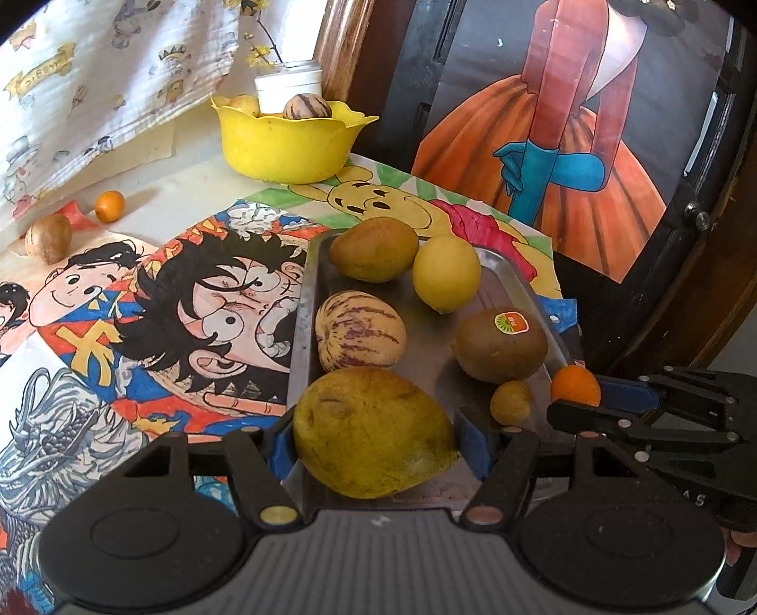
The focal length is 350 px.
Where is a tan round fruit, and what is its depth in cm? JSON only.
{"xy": [358, 329], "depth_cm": 18.3}
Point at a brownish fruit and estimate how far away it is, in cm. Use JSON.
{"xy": [500, 344], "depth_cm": 20.3}
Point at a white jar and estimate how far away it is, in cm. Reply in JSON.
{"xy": [290, 80], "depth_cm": 31.6}
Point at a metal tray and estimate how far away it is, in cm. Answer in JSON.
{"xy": [426, 364], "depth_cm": 23.9}
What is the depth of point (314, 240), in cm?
30.9
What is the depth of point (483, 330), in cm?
20.9
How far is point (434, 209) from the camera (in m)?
0.47
